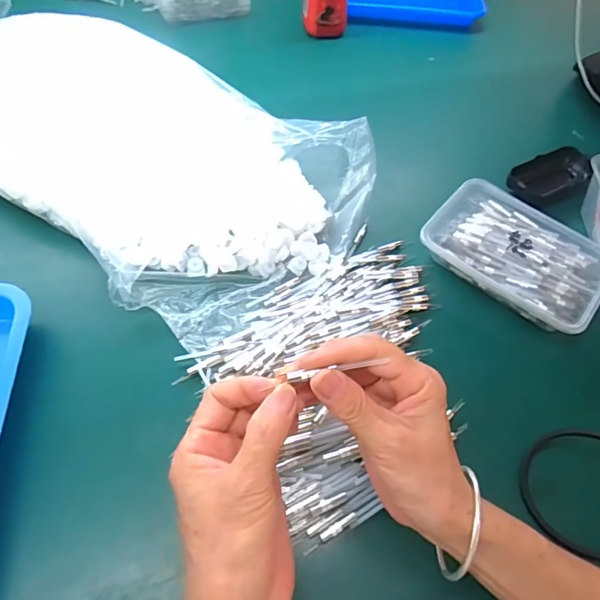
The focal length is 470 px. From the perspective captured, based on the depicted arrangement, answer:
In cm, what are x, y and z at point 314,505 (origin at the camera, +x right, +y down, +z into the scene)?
(1.1, 14.6, 33.8)

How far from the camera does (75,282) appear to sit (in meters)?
0.444

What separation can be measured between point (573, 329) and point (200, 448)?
329 mm

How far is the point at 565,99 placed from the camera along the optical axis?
0.646 metres

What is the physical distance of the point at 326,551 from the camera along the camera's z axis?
327 mm

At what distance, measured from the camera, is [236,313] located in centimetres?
42.9

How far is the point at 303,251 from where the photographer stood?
0.460 meters

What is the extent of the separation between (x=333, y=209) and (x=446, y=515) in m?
0.323

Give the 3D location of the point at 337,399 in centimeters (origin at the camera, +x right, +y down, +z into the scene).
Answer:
(2.1, 5.5, 25.9)

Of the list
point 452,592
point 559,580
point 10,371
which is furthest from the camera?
point 10,371

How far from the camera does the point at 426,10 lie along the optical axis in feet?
2.531

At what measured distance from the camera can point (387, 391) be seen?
280mm

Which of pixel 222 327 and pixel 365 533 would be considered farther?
pixel 222 327

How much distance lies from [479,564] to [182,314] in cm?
29.5

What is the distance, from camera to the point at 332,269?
0.455 meters

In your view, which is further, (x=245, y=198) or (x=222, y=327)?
(x=245, y=198)

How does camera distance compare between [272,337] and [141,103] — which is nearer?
[272,337]

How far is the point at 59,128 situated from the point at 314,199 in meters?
0.273

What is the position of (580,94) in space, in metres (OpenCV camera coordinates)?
(0.404, -0.295, 0.636)

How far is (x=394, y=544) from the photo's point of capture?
328mm

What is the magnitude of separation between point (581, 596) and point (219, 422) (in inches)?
9.08

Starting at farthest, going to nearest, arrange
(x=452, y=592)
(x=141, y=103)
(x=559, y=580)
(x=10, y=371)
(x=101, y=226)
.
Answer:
1. (x=141, y=103)
2. (x=101, y=226)
3. (x=10, y=371)
4. (x=452, y=592)
5. (x=559, y=580)

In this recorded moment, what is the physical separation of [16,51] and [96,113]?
11.6cm
